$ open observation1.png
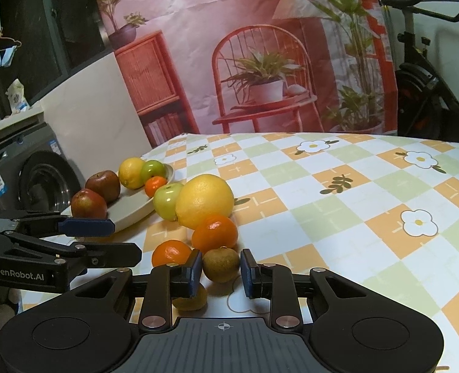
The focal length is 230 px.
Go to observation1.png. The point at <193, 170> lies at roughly four hundred five millimetres from the camera.
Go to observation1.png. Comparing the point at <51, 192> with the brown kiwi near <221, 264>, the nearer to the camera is the brown kiwi near <221, 264>.
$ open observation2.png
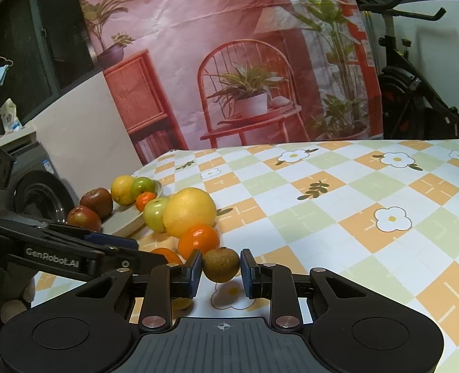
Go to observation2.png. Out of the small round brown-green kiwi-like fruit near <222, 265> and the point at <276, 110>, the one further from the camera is the point at <276, 110>.
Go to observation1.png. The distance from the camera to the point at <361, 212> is one hundred ninety-four millimetres.
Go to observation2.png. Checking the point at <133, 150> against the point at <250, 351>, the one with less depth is the point at <250, 351>.
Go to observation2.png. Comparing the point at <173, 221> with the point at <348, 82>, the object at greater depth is the point at <348, 82>.
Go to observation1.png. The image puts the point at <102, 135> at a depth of one thousand one hundred thirty-three millimetres.
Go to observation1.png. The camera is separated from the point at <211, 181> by two hundred twenty-six millimetres.
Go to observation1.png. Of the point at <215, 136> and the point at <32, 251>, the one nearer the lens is the point at <32, 251>.
